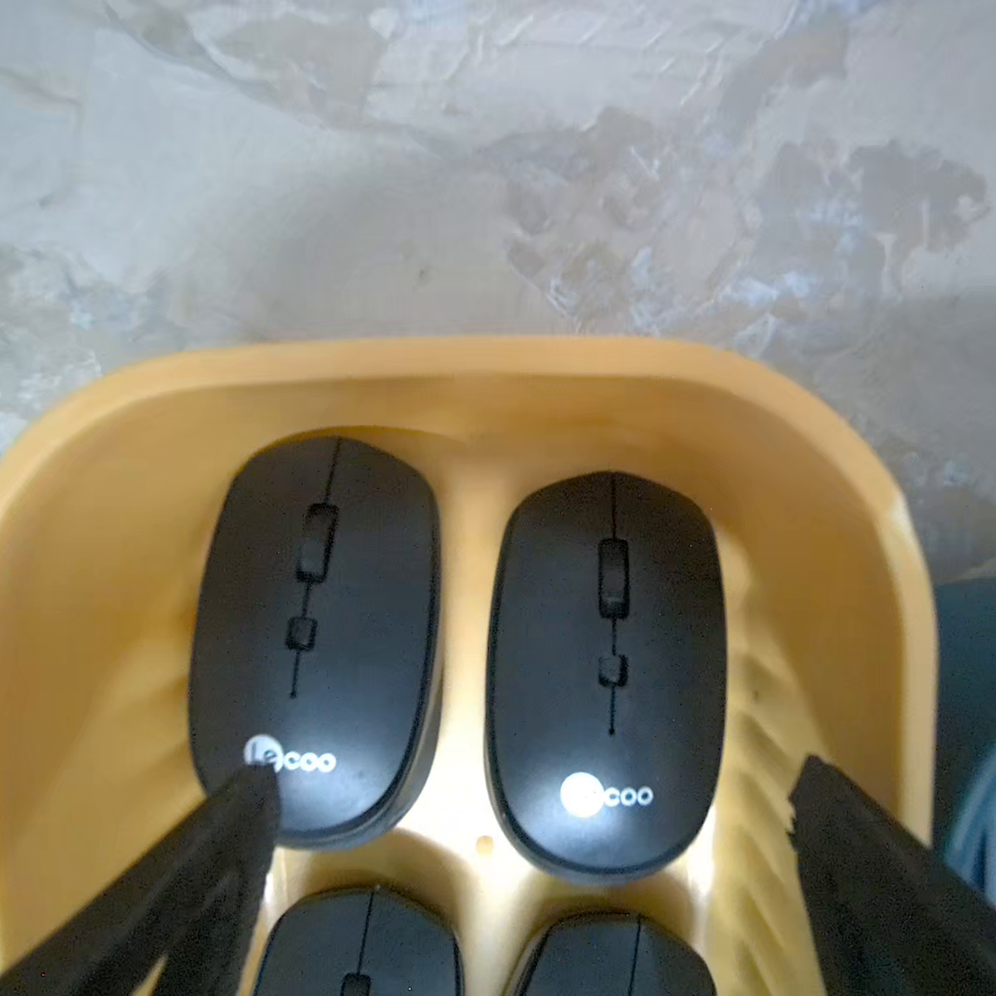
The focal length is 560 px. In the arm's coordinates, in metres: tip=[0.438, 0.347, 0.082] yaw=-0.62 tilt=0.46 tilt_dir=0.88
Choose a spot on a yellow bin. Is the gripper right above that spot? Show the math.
Yellow bin: pixel (122, 578)
Where the gripper would land: (533, 735)
Offset right in the image ≈ -0.092 m
Offset up in the image ≈ 0.033 m
Image right, in the arm's axes = (cos(yaw), sin(yaw)) = (cos(-0.62), sin(-0.62)) = (0.814, -0.581)
Image up, in the arm's axes = (-sin(yaw), cos(yaw)) = (0.581, 0.814)
Move = offset right × image right + offset up × image up = -0.092 × (0.814, -0.581) + 0.033 × (0.581, 0.814) = (-0.056, 0.080) m
Goal = tip + move = (0.438, 0.347) + (-0.056, 0.080) = (0.382, 0.427) m
Length of the move = √((-0.056)² + 0.080²) = 0.098 m
Lined up (within 0.02 m)? 0.098 ≥ 0.02, so no
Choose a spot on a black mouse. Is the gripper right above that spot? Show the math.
Black mouse: pixel (608, 641)
Where the gripper would land: (533, 735)
Offset right in the image ≈ 0.017 m
Offset up in the image ≈ 0.019 m
Image right, in the arm's axes = (cos(yaw), sin(yaw)) = (cos(-0.62), sin(-0.62)) = (0.814, -0.581)
Image up, in the arm's axes = (-sin(yaw), cos(yaw)) = (0.581, 0.814)
Move = offset right × image right + offset up × image up = 0.017 × (0.814, -0.581) + 0.019 × (0.581, 0.814) = (0.025, 0.006) m
Goal = tip + move = (0.438, 0.347) + (0.025, 0.006) = (0.463, 0.353) m
Length of the move = √(0.025² + 0.006²) = 0.026 m
Lined up (within 0.02 m)? 0.026 ≥ 0.02, so no
